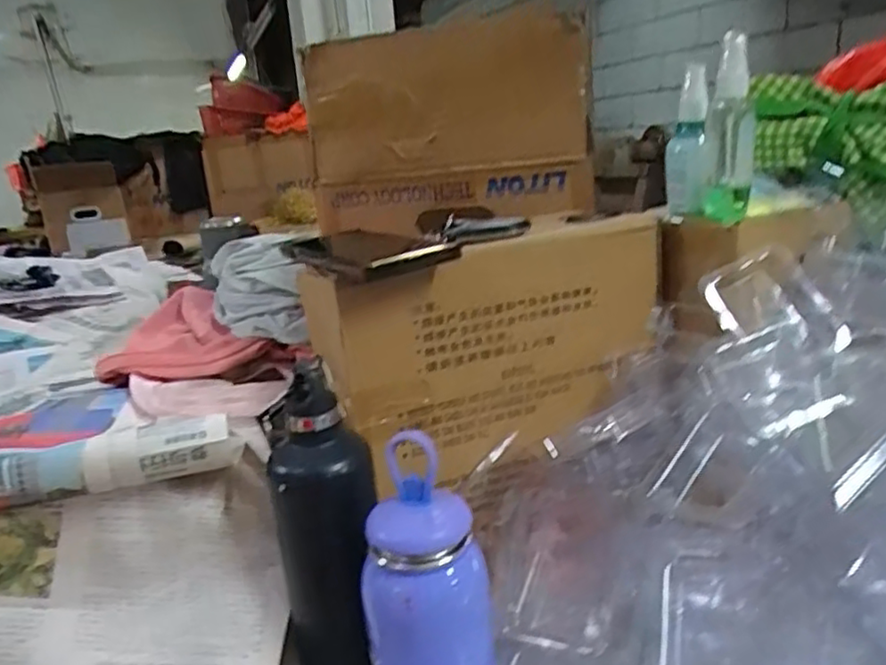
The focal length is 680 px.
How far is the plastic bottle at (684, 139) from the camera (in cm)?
57.8
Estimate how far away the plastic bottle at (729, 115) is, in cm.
54.7
